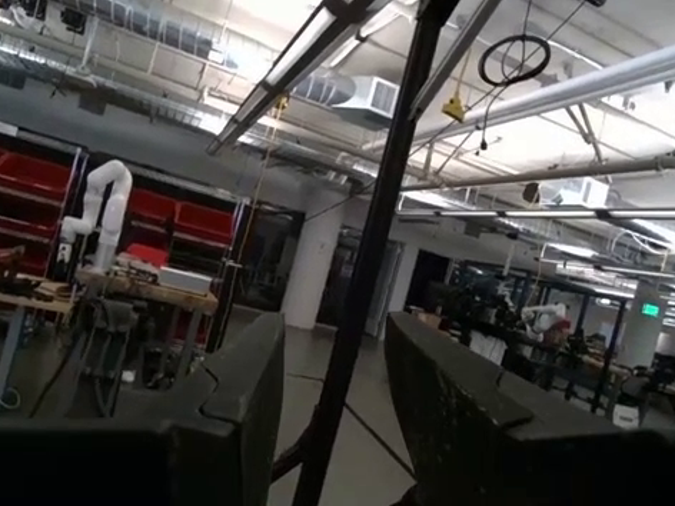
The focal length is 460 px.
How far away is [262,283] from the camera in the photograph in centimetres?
557.9

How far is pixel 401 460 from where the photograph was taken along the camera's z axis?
3.662 m

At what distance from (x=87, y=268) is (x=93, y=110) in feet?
10.397

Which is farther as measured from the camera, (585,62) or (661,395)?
(661,395)

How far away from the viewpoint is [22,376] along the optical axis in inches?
119.54

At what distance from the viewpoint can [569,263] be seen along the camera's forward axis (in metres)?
5.461

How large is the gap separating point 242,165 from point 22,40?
244.8 centimetres

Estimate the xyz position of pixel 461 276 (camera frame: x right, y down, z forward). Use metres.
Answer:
(1.428, 0.276, 5.530)

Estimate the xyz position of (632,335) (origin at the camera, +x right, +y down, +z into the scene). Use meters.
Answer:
(3.070, 0.860, 5.052)

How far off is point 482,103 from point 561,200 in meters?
1.936

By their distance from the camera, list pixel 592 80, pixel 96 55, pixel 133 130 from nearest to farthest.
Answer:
pixel 592 80, pixel 96 55, pixel 133 130

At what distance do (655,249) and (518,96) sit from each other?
10.229 ft

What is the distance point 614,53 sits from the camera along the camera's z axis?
10.231 ft

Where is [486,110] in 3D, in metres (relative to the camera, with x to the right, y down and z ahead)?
(1.142, -1.096, 3.663)

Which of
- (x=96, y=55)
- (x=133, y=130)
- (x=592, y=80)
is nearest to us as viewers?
(x=592, y=80)

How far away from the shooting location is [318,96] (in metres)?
3.916

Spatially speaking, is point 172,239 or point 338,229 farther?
point 338,229

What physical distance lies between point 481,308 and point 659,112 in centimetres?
202.9

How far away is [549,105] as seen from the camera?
10.804 ft

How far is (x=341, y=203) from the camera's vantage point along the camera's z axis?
5855mm

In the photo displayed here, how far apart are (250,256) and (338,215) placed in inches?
47.66

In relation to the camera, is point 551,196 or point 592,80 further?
point 551,196

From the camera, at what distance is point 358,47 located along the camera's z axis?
12.568ft
